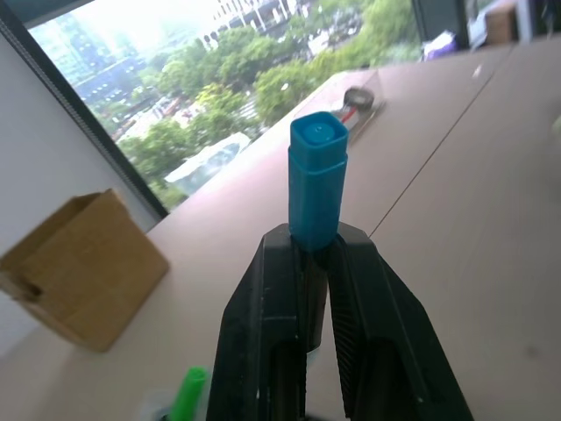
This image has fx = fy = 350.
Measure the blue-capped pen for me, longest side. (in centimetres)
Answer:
My estimate is 3.2cm.
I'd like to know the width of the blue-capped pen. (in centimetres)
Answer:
Looks like 1.2cm.
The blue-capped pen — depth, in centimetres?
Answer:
Estimated at 7.3cm.
